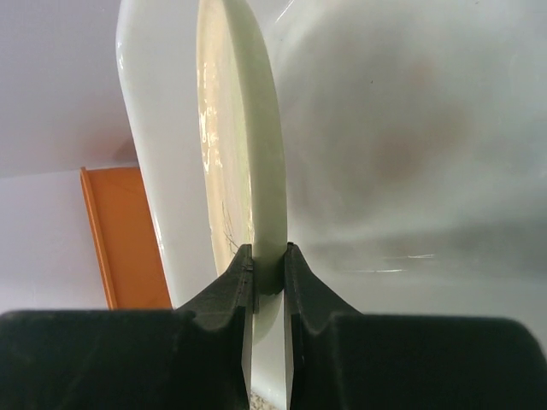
nearer the camera? the spot at <59, 90> or the spot at <460, 229>

The spot at <460, 229>.

How much farther from the camera is the spot at <388, 274> than the spot at <449, 242>?

Approximately 4.8 centimetres.

Which is closest to the camera between the spot at <134, 254> and the spot at <418, 26>?

The spot at <418, 26>.

